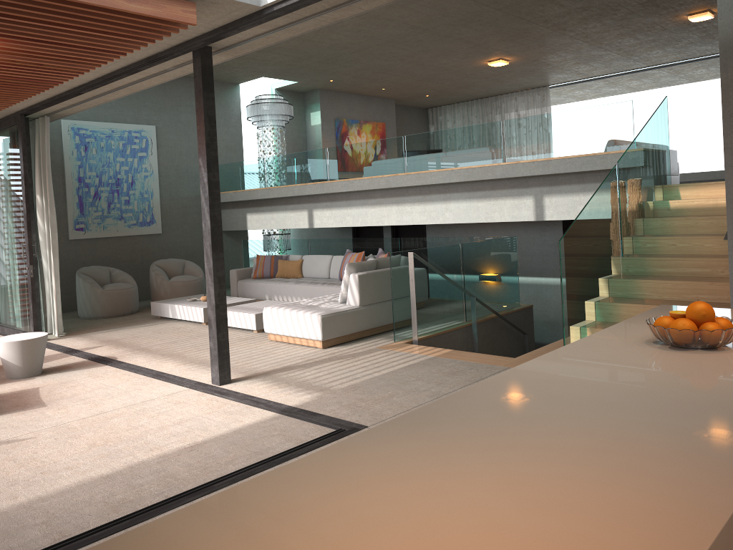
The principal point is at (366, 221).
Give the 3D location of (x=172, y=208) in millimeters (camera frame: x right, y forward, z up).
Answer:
(-3759, 12279, 269)

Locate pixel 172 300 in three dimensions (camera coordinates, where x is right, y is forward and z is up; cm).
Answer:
(-295, 962, -119)

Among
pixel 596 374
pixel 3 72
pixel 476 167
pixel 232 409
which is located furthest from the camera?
pixel 476 167

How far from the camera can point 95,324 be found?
932 cm

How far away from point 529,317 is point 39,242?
6.83 m

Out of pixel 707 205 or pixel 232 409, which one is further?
pixel 707 205

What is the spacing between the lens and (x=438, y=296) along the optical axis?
750 cm

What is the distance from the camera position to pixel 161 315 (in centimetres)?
938

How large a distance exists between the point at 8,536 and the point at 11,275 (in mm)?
6358

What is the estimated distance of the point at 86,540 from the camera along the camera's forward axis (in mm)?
2910

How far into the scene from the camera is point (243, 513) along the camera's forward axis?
1169mm

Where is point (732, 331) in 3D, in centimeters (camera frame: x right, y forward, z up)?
(125, 216, -37)

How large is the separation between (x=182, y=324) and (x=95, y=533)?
19.8ft

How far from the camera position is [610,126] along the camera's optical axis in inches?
289

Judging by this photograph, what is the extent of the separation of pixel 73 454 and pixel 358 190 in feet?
21.5

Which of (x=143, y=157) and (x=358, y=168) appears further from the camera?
(x=143, y=157)

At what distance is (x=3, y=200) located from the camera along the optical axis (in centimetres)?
861

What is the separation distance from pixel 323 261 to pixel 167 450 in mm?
6276

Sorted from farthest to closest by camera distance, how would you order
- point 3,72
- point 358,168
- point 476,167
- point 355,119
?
point 355,119
point 358,168
point 476,167
point 3,72

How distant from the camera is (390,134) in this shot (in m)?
16.3

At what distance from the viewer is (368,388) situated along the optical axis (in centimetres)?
516

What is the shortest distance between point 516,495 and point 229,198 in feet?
37.7

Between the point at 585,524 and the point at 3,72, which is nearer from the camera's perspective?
the point at 585,524
